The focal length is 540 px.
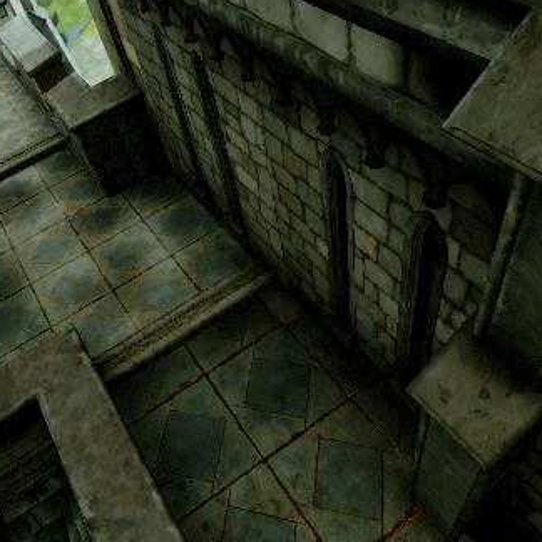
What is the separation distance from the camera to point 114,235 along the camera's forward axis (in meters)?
8.32

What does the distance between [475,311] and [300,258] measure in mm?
2893

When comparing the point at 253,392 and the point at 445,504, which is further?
the point at 253,392

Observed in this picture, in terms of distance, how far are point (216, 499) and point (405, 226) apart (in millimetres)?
3609

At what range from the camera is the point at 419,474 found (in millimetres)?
4880

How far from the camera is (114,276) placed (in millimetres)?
7769

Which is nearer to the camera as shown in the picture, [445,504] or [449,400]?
[449,400]

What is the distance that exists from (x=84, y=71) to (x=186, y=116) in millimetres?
28477

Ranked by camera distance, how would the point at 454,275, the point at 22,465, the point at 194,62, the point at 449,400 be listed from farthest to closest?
the point at 22,465, the point at 194,62, the point at 454,275, the point at 449,400

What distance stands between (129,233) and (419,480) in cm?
547

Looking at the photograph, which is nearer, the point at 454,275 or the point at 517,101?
the point at 517,101

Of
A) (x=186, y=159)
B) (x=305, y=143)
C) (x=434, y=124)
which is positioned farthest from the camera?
(x=186, y=159)

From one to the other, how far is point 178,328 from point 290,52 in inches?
171

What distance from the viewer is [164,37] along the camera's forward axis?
235 inches

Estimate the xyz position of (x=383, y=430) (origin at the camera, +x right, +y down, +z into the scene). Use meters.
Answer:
(1.19, 1.73, 5.97)

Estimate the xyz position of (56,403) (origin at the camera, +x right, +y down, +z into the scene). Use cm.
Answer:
(-245, 150, 588)

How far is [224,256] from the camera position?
7.74 meters

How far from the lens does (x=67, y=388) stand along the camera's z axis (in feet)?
19.6

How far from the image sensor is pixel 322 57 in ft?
10.7

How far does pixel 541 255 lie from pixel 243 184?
4252 millimetres

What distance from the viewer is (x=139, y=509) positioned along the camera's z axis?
5.07m

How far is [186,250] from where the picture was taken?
7.92 m

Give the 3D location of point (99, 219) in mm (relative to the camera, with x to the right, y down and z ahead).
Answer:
(-2862, -843, 8594)
